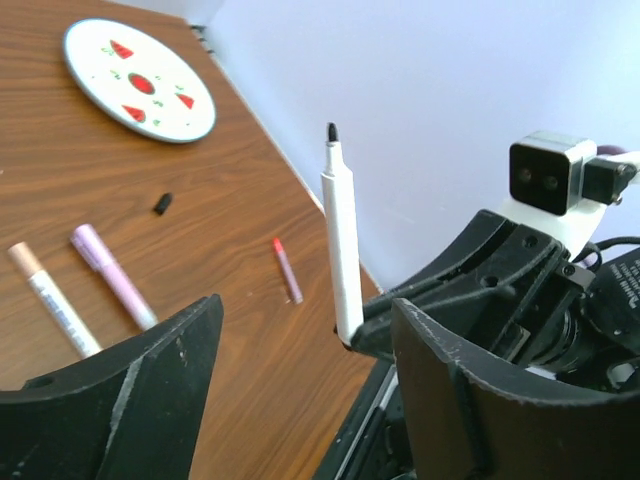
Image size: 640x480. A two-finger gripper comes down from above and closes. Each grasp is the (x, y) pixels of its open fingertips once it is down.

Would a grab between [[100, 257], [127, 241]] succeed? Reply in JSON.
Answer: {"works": false, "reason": "finger_hits_object"}

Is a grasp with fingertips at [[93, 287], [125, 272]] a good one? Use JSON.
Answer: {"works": true}

